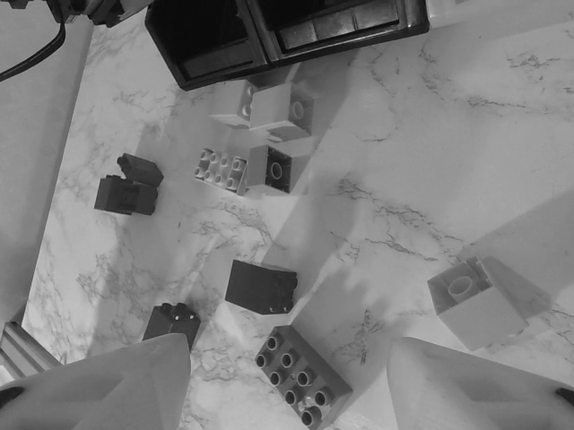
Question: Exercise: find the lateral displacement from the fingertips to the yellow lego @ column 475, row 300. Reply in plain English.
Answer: From here, 88 millimeters to the right.

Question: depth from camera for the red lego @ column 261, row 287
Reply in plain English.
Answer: Somewhere near 244 millimeters.

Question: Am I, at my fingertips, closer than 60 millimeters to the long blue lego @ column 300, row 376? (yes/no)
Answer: No

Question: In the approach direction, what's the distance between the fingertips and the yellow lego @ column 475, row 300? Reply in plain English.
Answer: 65 millimeters more.

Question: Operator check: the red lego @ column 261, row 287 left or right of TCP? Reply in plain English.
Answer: I'm going with left.

